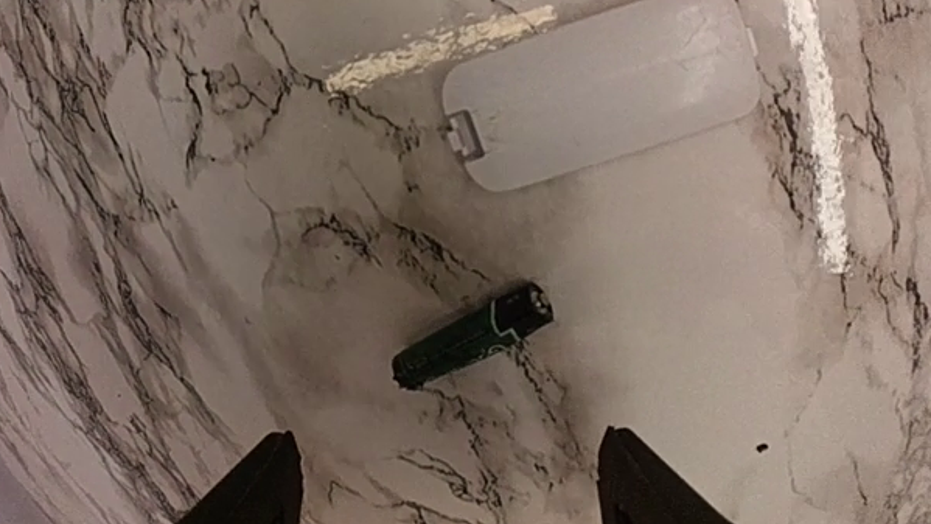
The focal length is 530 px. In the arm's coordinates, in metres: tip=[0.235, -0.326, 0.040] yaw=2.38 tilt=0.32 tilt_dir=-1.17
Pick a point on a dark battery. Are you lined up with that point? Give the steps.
Dark battery: at (473, 338)
Where the gripper would land: (490, 360)
Offset right in the image ≈ -0.002 m
Offset up in the image ≈ 0.012 m
Image right, in the arm's axes = (cos(yaw), sin(yaw)) = (cos(2.38), sin(2.38)) = (-0.724, 0.690)
Image up, in the arm's axes = (-sin(yaw), cos(yaw)) = (-0.690, -0.724)
Move = offset right × image right + offset up × image up = -0.002 × (-0.724, 0.690) + 0.012 × (-0.690, -0.724) = (-0.007, -0.010) m
Goal = tip + move = (0.235, -0.326) + (-0.007, -0.010) = (0.228, -0.336) m
Length of the move = √((-0.007)² + (-0.010)²) = 0.012 m
Lined up (within 0.02 m)? 0.012 < 0.02, so yes
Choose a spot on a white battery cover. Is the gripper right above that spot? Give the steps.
White battery cover: at (605, 84)
Where the gripper would land: (490, 360)
Offset right in the image ≈ 0.024 m
Offset up in the image ≈ 0.068 m
Image right, in the arm's axes = (cos(yaw), sin(yaw)) = (cos(2.38), sin(2.38)) = (-0.724, 0.690)
Image up, in the arm's axes = (-sin(yaw), cos(yaw)) = (-0.690, -0.724)
Move = offset right × image right + offset up × image up = 0.024 × (-0.724, 0.690) + 0.068 × (-0.690, -0.724) = (-0.064, -0.033) m
Goal = tip + move = (0.235, -0.326) + (-0.064, -0.033) = (0.171, -0.359) m
Length of the move = √((-0.064)² + (-0.033)²) = 0.072 m
Lined up (within 0.02 m)? 0.072 ≥ 0.02, so no
